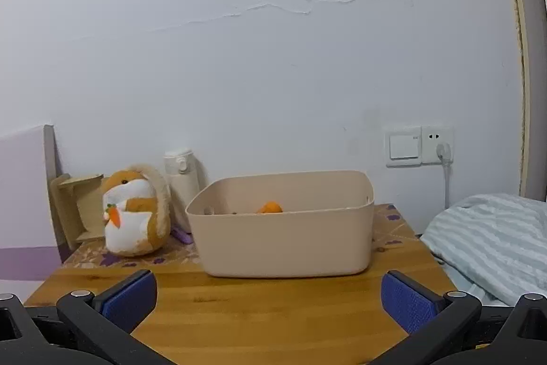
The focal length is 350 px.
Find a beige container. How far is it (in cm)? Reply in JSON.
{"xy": [321, 234], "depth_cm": 49.6}
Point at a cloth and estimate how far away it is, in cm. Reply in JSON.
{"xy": [515, 247], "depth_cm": 47.4}
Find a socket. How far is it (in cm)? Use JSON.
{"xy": [434, 134], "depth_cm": 74.2}
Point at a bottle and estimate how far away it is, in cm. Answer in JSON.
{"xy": [180, 161], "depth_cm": 70.4}
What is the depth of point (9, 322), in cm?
7.2
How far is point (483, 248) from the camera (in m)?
0.525
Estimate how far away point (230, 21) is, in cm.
68.2
